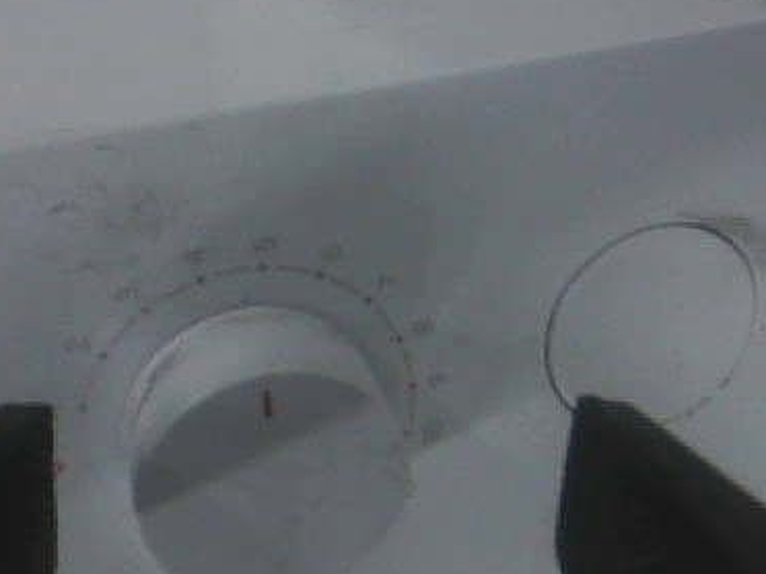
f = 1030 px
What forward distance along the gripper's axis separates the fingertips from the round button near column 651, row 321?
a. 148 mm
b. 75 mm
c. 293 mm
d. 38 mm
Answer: d.
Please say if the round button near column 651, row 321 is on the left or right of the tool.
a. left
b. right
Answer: b.
